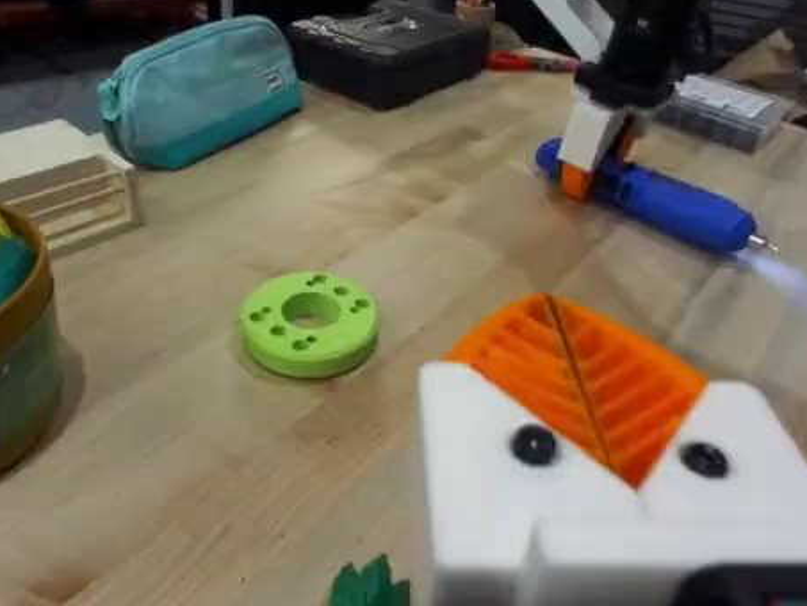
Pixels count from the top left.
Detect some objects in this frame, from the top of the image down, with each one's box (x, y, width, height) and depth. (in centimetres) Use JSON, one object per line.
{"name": "black plastic object", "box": [287, 2, 203, 109], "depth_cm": 72.1}
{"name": "teal pencil case", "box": [98, 16, 203, 153], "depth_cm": 58.1}
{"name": "red screwdriver", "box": [486, 52, 93, 21], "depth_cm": 89.4}
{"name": "green plastic ring", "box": [239, 273, 139, 105], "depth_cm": 43.1}

